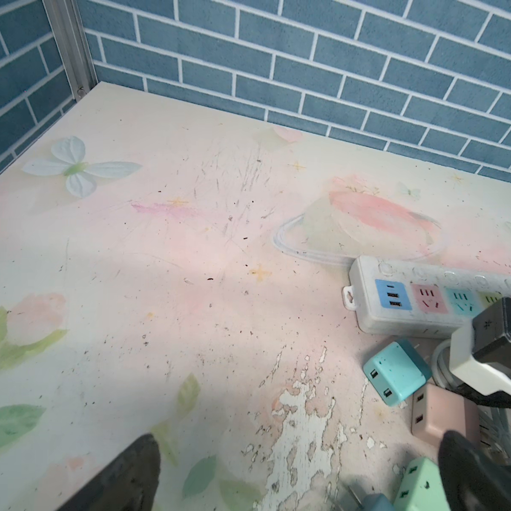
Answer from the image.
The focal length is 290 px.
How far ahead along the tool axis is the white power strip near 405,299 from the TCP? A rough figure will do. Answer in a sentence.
To be level with the white power strip near 405,299, the gripper must still advance 19 cm.

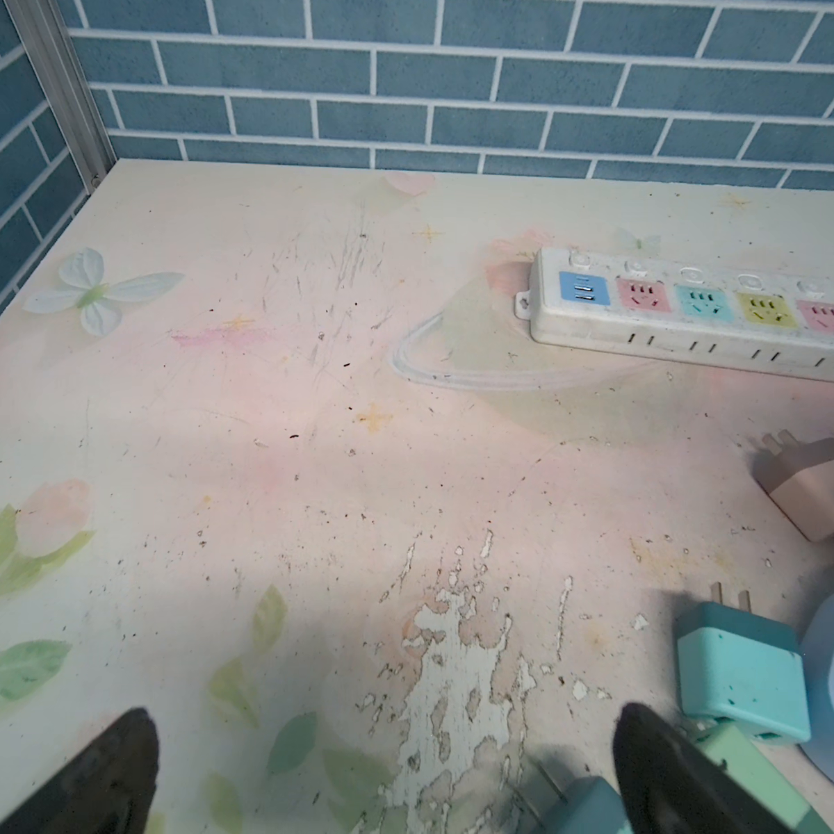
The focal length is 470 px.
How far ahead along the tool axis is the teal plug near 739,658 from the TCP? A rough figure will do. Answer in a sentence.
To be level with the teal plug near 739,658, the gripper must still advance 8 cm.

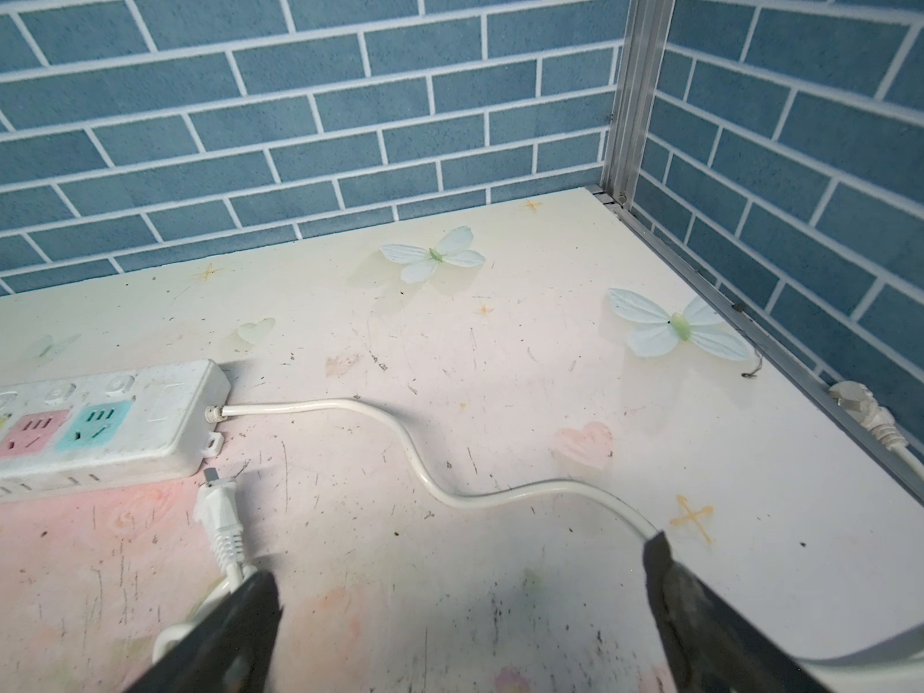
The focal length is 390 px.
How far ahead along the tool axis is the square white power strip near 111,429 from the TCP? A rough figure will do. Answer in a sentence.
To be level with the square white power strip near 111,429, the gripper must still advance 14 cm.

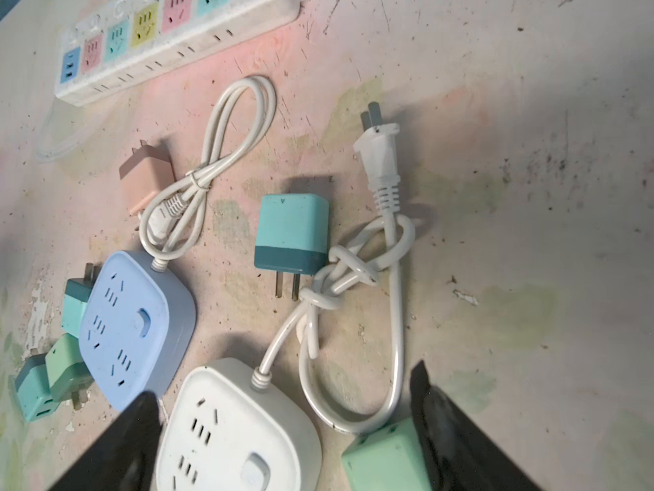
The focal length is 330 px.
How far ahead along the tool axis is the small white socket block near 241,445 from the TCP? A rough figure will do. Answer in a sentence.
To be level with the small white socket block near 241,445, the gripper must still advance 6 cm.

